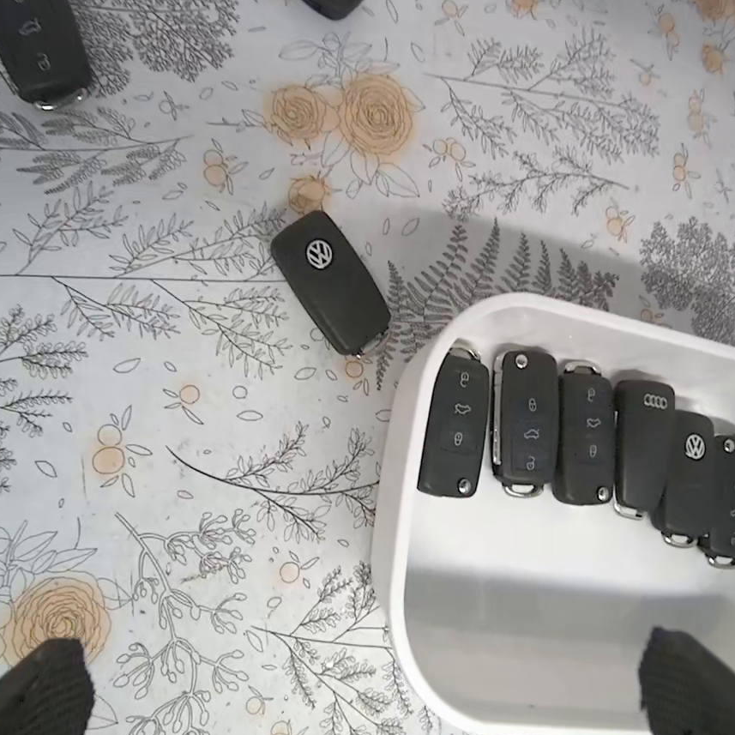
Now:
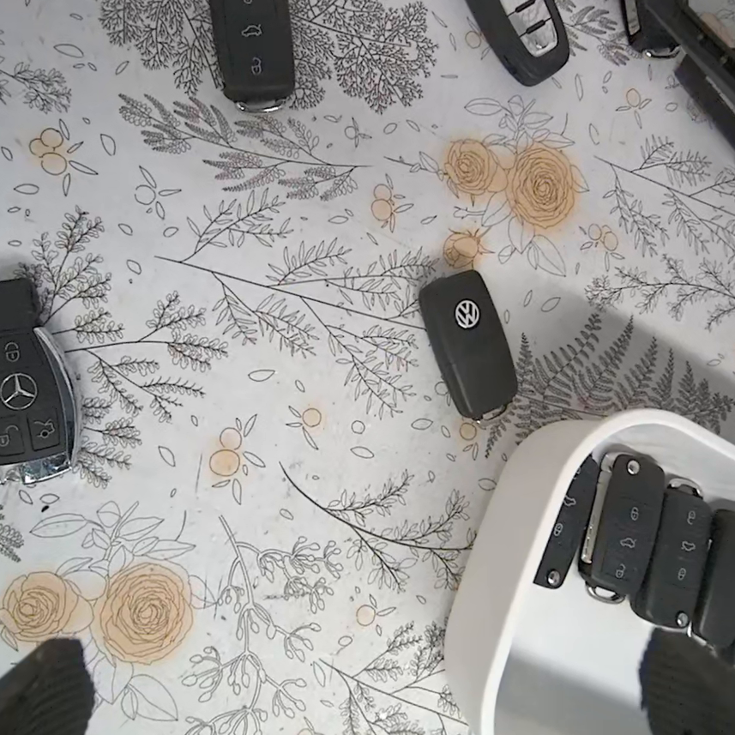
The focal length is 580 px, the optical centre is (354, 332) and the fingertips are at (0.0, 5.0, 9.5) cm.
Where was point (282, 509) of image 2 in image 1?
[179, 490]
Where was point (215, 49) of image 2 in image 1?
[1, 55]
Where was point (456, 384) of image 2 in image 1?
[326, 325]
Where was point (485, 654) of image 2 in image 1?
[388, 571]
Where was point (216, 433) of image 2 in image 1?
[93, 434]
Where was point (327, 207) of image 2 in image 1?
[158, 186]
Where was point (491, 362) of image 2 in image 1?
[353, 295]
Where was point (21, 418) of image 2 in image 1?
out of view
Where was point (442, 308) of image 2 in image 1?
[294, 254]
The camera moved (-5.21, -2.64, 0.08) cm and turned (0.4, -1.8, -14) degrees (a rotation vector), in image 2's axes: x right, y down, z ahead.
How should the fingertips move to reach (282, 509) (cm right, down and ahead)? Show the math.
Match in image 1: (179, 490)
Lens distortion: small
Without the rotation = (179, 490) rotated by (-0.4, 1.8, 14) degrees = (165, 448)
Parallax in x = 165 - 282 = -117 px
Pixels from centre = 165 - 354 = -189 px
Depth = (focal length × move right - pixels from centre × move ahead) / parallax = (580 × (-5.21) - (-189) × 0.08) / (-117) = (-3021.8 - (-15.12)) / (-117) = -3006.68 / (-117) = 25.7 cm
Right of the camera ≈ -3.2 cm
Down from the camera ≈ 7.3 cm
Offset = (right, down, depth) - fingertips = (-3.2, 7.3, 25.7) - (0.0, 5.0, 9.5) = (-3.2, 2.3, 16.2) cm
If I closed now, would that point be between the fingertips? no
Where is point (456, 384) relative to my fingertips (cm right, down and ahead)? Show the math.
Match in image 1: (326, 325)
Lens distortion: small
Without the rotation = (326, 325) rotated by (-0.4, 1.8, 14) degrees = (346, 325)
Parallax in x = 346 - 456 = -110 px
Pixels from centre = 346 - 354 = -8 px
Depth = (focal length × move right - pixels from centre × move ahead) / parallax = (580 × (-5.21) - (-8) × 0.08) / (-110) = (-3021.8 - (-0.64)) / (-110) = -3021.16 / (-110) = 27.5 cm
Right of the camera ≈ 4.8 cm
Down from the camera ≈ 2.3 cm
Offset = (right, down, depth) - fingertips = (4.8, 2.3, 27.5) - (0.0, 5.0, 9.5) = (4.8, -2.7, 18.0) cm
If I closed now, would that point be between the fingertips? no
